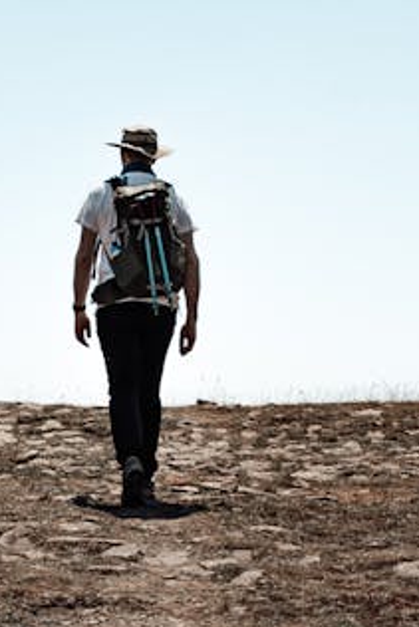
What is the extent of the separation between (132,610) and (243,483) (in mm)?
4370

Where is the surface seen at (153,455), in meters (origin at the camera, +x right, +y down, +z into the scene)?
(-0.41, 1.06, 11.91)

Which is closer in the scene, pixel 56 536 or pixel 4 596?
pixel 4 596

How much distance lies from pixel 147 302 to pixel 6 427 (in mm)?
3903

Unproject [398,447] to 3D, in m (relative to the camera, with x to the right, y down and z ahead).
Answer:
(1.68, 1.20, 14.36)

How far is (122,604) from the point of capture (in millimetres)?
8409

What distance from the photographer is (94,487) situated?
1238 cm

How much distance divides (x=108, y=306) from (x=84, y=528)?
1.93m

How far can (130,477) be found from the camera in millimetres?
11417

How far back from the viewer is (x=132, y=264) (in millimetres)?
11651

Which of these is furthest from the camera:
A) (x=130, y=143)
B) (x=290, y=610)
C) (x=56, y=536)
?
(x=130, y=143)

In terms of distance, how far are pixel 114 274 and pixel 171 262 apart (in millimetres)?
445

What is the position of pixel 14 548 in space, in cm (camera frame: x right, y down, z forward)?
(-119, 144, 977)

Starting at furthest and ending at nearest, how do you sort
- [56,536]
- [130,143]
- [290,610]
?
[130,143]
[56,536]
[290,610]

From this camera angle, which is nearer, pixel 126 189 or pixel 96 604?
pixel 96 604

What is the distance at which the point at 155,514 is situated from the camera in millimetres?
11173

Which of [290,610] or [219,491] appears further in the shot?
[219,491]

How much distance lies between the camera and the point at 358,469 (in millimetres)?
13241

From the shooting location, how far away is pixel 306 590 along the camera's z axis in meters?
8.78

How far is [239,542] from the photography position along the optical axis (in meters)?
10.1

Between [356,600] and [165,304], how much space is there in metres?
3.79

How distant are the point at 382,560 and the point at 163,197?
348 cm

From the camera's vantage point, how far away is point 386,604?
8.41 metres
